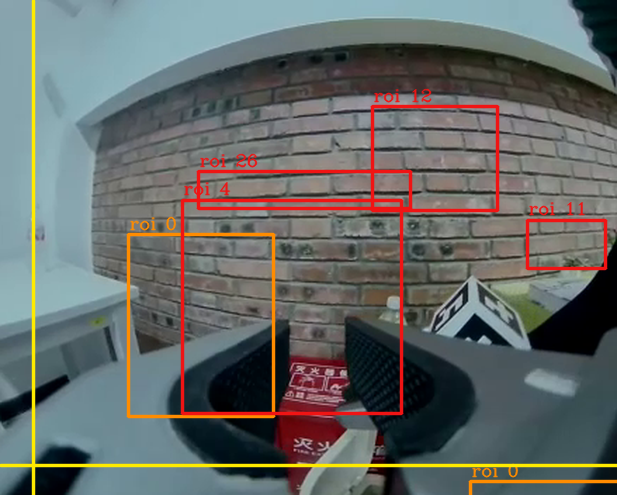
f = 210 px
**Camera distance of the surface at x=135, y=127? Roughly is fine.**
26 in

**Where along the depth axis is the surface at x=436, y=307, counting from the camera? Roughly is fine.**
20 in

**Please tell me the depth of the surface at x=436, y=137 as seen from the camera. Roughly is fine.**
18 in

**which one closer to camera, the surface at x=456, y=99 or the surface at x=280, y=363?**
the surface at x=280, y=363

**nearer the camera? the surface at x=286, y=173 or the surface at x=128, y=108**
the surface at x=286, y=173

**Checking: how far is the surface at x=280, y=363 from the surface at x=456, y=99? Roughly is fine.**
28 in

